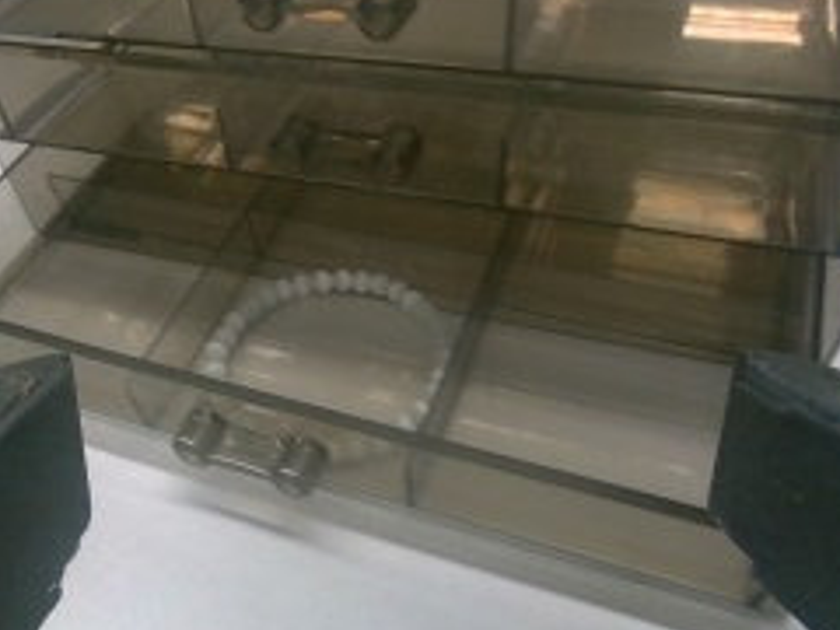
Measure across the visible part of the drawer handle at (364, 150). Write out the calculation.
Real span ≈ 3.6 cm
Edge pixels: (271, 144), (417, 154)
Apparent span = √((417 - 271)² + (154 - 144)²) = 146 px
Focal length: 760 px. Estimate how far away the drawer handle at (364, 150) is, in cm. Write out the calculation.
Distance from the camera = focal length · real span / apparent span = 760 · 3.6 / 146 = 18.7 cm
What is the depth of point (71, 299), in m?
0.230
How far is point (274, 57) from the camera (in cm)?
16.9
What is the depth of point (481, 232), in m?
0.230
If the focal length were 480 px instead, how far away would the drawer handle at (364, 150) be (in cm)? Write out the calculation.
Distance from the camera = focal length · real span / apparent span = 480 · 3.6 / 146 = 11.8 cm
